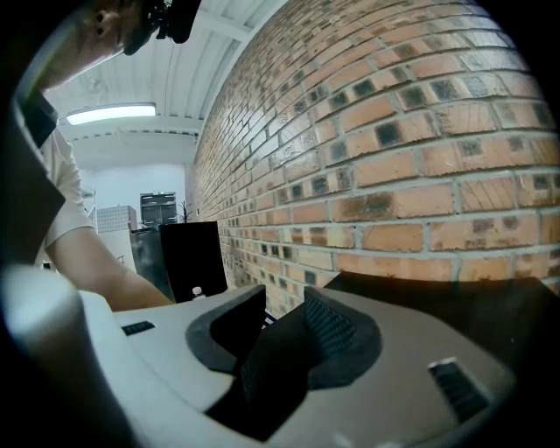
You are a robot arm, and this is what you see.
A string stretched from the surface at (297, 164) to the surface at (171, 136) would measure 279.0 centimeters.
Of the surface at (341, 158) and the surface at (297, 164), the more remote from the camera is the surface at (297, 164).
The surface at (183, 127) lies at roughly 156.1 centimeters from the camera.
From the surface at (341, 158) to the surface at (304, 258) it is 26.9 centimeters.
The distance between the lens and the surface at (304, 258) is 36.0 centimeters.
The surface at (374, 248) sits 22.0 centimeters from the camera.
The depth at the surface at (171, 136) is 172.9 centimeters.
The straight-line distance between the surface at (183, 127) and the surface at (401, 198) is 268.1 centimeters.
